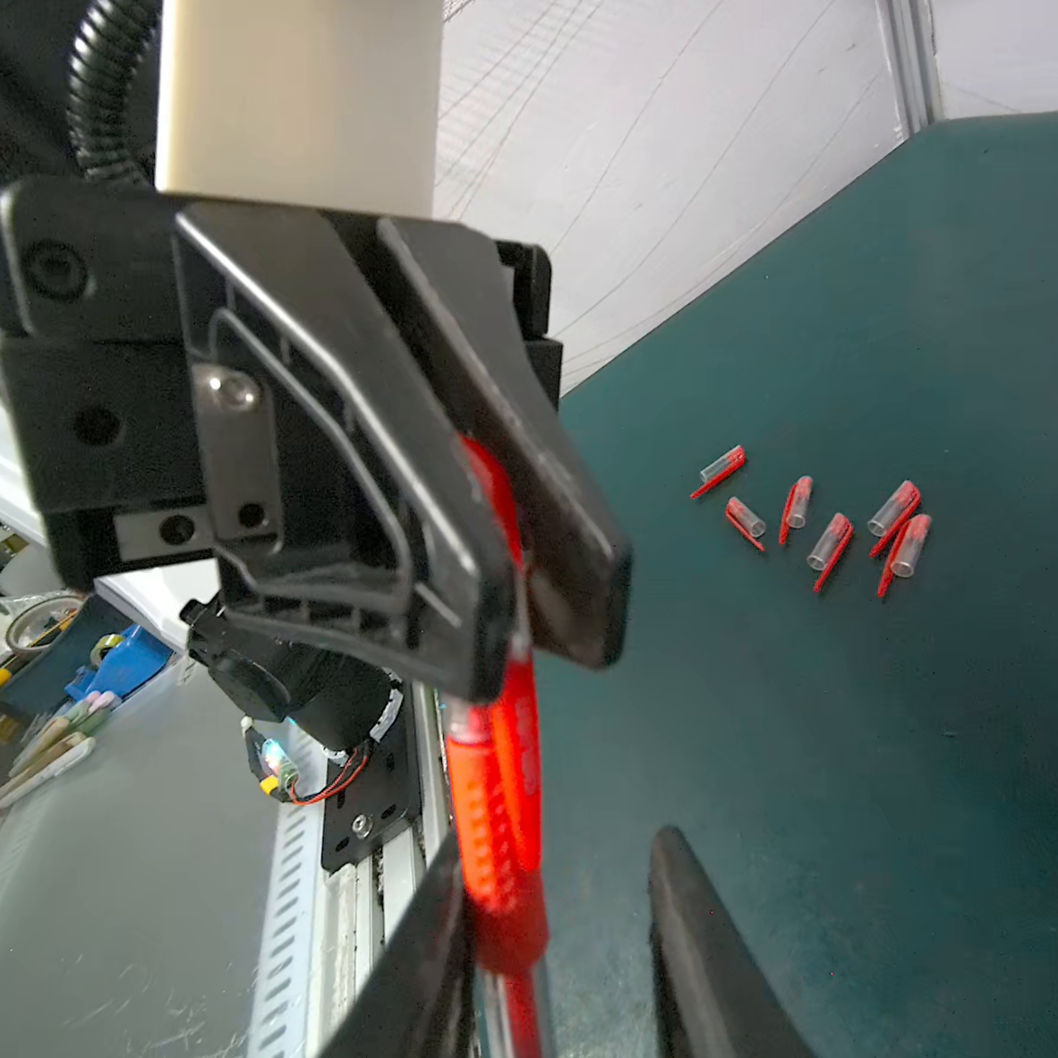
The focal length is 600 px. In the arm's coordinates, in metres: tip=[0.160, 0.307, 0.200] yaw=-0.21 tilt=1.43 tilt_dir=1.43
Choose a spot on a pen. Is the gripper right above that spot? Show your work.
Pen: at (484, 837)
Spot straight below the gripper: (558, 868)
Offset right in the image ≈ 0.001 m
Offset up in the image ≈ -0.007 m (measured in the arm's xy plane; from this camera angle, the point appears above the landing spot)
Image right, in the arm's axes = (cos(yaw), sin(yaw)) = (cos(-0.21), sin(-0.21)) = (0.978, -0.208)
Image up, in the arm's axes = (-sin(yaw), cos(yaw)) = (0.208, 0.978)
Move = offset right × image right + offset up × image up = 0.001 × (0.978, -0.208) + (-0.007) × (0.208, 0.978) = (0.000, -0.007) m
New position = tip + move = (0.160, 0.307) + (0.000, -0.007) = (0.160, 0.300) m
Length of the move = √(0.000² + (-0.007)²) = 0.007 m
Lined up (within 0.02 m)? 0.007 < 0.02, so yes
